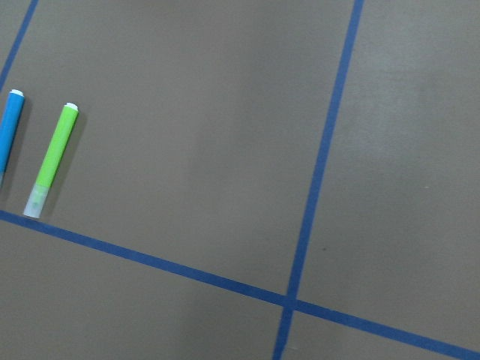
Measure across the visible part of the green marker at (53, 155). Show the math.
True span: about 13.3 cm
Endpoints: (30, 216), (73, 104)
Span in pixels = sqrt((73 - 30)^2 + (216 - 104)^2) = 120 px
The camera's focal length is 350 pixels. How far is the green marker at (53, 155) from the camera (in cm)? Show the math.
Depth = focal length * true span / span in pixels = 350 * 13.3 / 120 = 38.8 cm
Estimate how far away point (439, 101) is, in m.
0.35
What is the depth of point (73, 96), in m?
0.41
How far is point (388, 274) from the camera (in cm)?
32.0
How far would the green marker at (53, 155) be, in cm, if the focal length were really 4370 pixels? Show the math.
Depth = focal length * true span / span in pixels = 4370 * 13.3 / 120 = 484.3 cm
